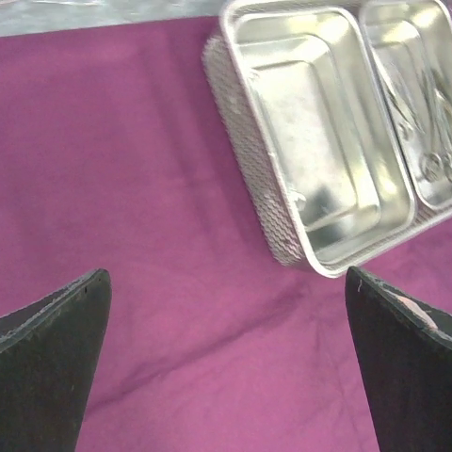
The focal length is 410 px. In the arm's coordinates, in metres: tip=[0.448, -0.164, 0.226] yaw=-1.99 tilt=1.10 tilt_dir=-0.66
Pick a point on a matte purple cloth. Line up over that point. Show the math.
Matte purple cloth: at (32, 164)
Where the gripper would land: (123, 288)
Error right in the picture ≈ -0.075 m
Error up in the picture ≈ 0.096 m
Picture right, in the arm's axes = (cos(yaw), sin(yaw)) = (cos(-1.99), sin(-1.99)) = (-0.407, -0.913)
Picture up, in the arm's axes = (-sin(yaw), cos(yaw)) = (0.913, -0.407)
Move = error right · picture right + error up · picture up = -0.075 · (-0.407, -0.913) + 0.096 · (0.913, -0.407) = (0.118, 0.029) m
New position = tip + move = (0.448, -0.164) + (0.118, 0.029) = (0.566, -0.135) m
Distance to move = √(0.118² + 0.029²) = 0.122 m
Lined up before the move (within 0.02 m)? 0.122 ≥ 0.02, so no
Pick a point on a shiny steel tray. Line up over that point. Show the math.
Shiny steel tray: at (353, 85)
Where the gripper would land: (123, 288)
Error right in the picture ≈ 0.235 m
Error up in the picture ≈ 0.220 m
Picture right, in the arm's axes = (cos(yaw), sin(yaw)) = (cos(-1.99), sin(-1.99)) = (-0.407, -0.913)
Picture up, in the arm's axes = (-sin(yaw), cos(yaw)) = (0.913, -0.407)
Move = error right · picture right + error up · picture up = 0.235 · (-0.407, -0.913) + 0.220 · (0.913, -0.407) = (0.105, -0.304) m
New position = tip + move = (0.448, -0.164) + (0.105, -0.304) = (0.553, -0.468) m
Distance to move = √(0.105² + (-0.304)²) = 0.322 m
Lined up before the move (within 0.02 m)? 0.322 ≥ 0.02, so no
